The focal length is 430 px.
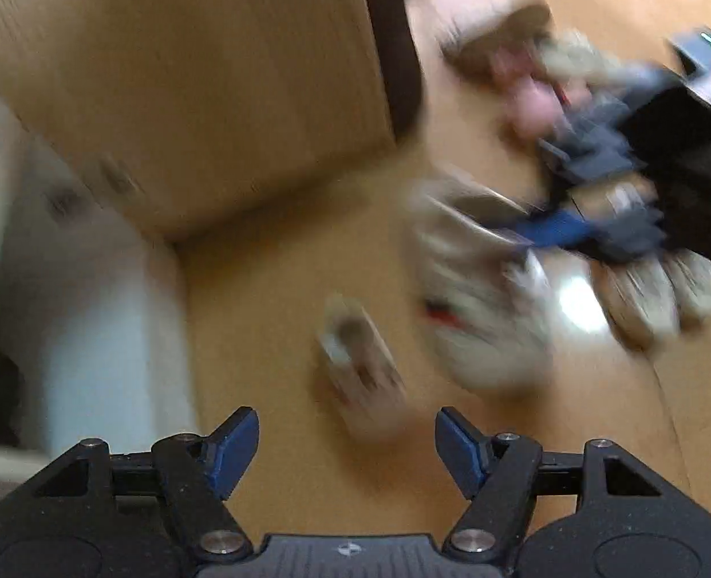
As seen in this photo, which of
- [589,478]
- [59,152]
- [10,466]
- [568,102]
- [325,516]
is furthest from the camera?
[568,102]

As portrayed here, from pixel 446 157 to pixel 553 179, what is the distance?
0.329 metres

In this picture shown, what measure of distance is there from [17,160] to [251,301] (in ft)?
0.958

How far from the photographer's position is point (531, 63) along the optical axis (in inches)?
19.12

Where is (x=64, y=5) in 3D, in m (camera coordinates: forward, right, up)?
(0.186, -0.189, 0.192)

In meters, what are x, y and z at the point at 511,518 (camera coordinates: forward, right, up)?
(0.064, 0.028, -0.040)

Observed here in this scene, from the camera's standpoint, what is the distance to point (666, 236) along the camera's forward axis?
7.62 inches

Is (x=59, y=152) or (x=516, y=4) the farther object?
(x=516, y=4)

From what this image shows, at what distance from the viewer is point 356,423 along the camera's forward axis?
389 millimetres

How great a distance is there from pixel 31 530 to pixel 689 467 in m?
0.512

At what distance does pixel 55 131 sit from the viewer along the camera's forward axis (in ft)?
0.883

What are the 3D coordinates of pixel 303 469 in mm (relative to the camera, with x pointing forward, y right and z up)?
(387, -50, -173)

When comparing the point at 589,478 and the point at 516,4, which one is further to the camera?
the point at 516,4

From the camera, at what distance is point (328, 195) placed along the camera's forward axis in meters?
0.508

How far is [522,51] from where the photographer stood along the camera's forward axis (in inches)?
19.56

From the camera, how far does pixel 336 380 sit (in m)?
0.388

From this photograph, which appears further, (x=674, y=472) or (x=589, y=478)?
(x=674, y=472)

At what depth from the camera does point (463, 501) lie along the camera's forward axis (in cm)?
35.3

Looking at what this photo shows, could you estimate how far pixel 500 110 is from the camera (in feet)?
1.722

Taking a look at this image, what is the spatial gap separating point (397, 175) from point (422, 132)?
80mm

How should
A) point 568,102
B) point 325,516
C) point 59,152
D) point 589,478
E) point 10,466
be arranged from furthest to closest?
point 568,102 > point 325,516 > point 59,152 > point 10,466 > point 589,478

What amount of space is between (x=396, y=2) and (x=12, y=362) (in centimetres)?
57.4
